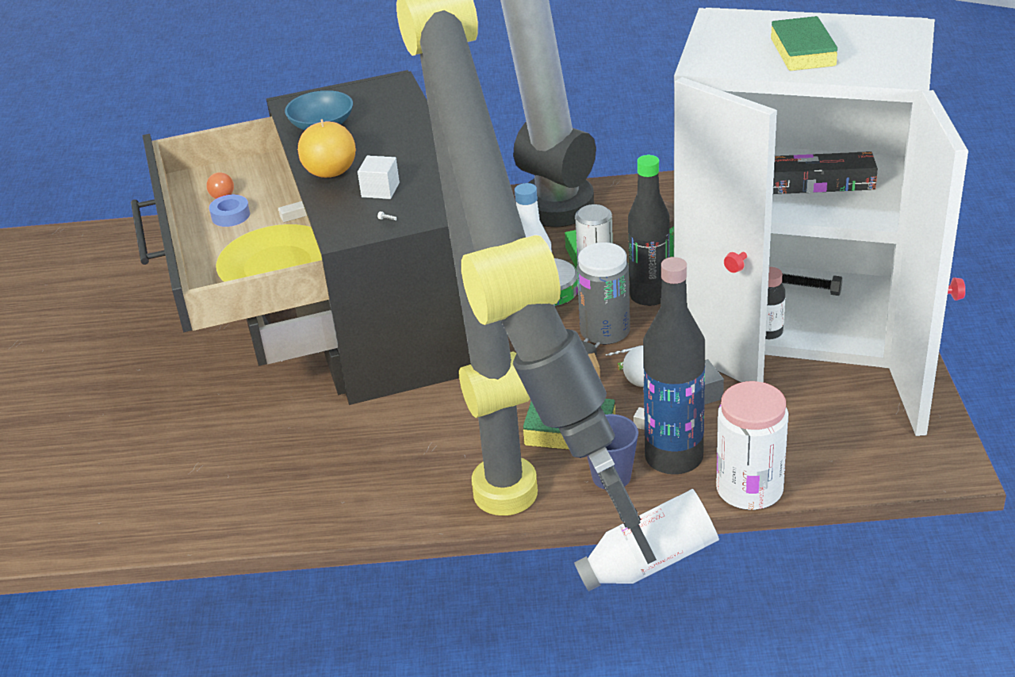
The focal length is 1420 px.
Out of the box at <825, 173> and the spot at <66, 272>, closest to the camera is the box at <825, 173>.
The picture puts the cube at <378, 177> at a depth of 1.89 m.
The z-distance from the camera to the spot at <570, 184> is 2.25 m.
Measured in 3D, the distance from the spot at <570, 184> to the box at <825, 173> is 0.48 m.
